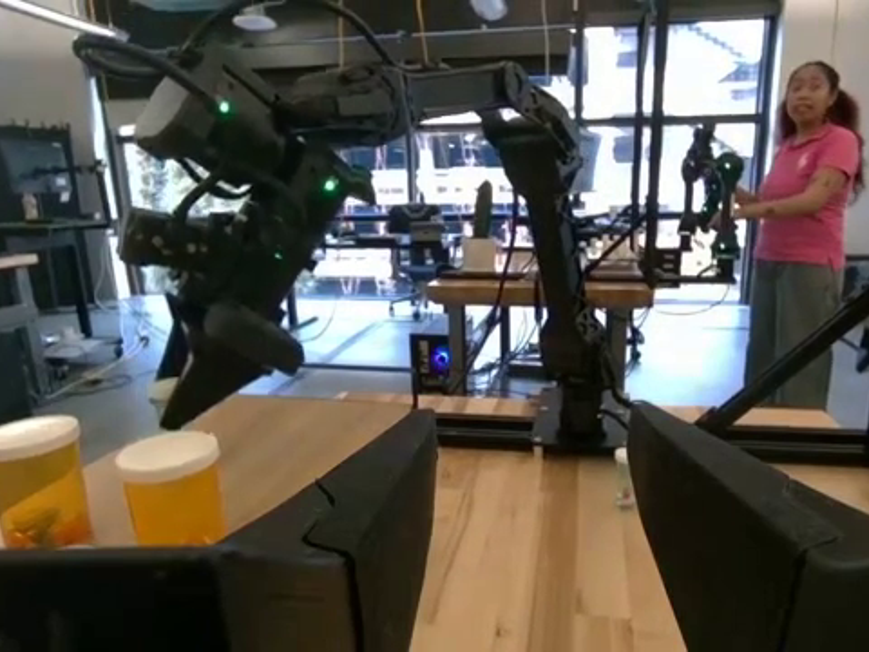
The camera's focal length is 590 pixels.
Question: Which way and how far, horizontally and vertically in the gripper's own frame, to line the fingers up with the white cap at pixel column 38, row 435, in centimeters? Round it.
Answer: Left: 24 centimeters, then down: 10 centimeters.

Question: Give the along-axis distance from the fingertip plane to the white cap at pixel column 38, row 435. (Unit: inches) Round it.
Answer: About 7 inches.

